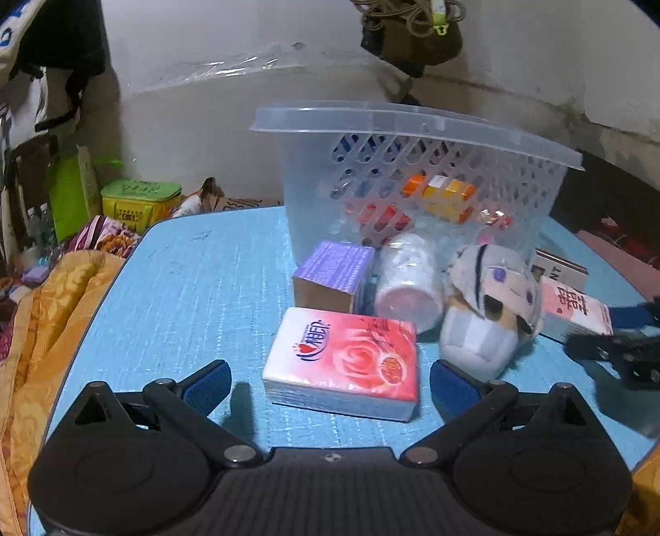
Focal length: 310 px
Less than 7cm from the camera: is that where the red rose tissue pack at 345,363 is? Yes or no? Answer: no
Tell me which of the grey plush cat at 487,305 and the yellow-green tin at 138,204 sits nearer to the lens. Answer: the grey plush cat
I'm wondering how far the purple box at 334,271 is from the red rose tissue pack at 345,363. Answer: 6.0cm
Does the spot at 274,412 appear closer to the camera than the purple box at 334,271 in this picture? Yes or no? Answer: yes
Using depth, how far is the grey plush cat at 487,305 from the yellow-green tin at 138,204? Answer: 98.1cm
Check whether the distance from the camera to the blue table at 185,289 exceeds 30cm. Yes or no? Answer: no
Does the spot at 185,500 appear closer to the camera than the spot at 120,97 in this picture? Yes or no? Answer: yes
